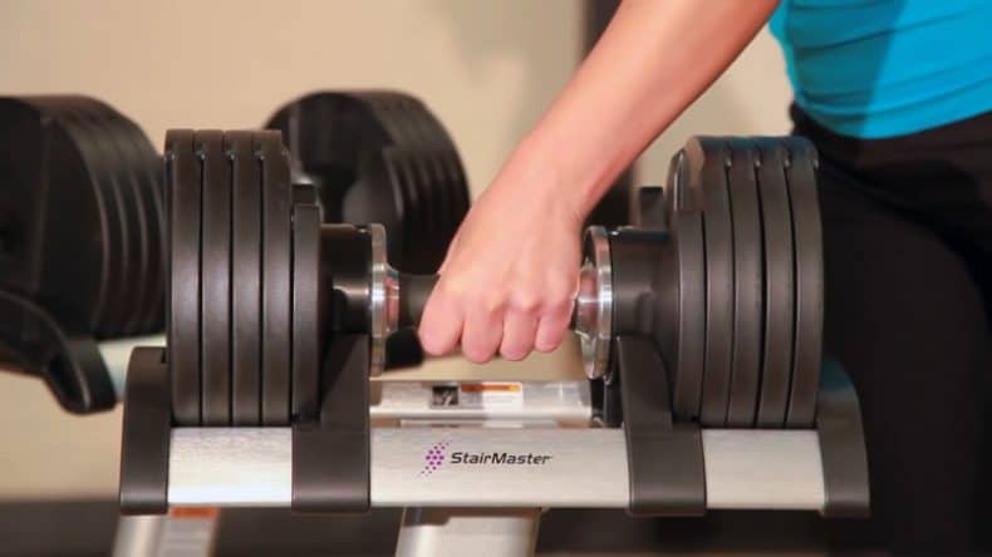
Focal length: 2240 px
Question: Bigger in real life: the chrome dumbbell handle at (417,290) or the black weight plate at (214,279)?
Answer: the black weight plate

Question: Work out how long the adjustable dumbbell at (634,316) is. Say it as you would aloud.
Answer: thirty-six centimetres

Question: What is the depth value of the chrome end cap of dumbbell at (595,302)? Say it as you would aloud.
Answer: one hundred thirty-one centimetres

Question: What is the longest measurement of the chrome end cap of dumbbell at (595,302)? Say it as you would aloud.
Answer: nine centimetres

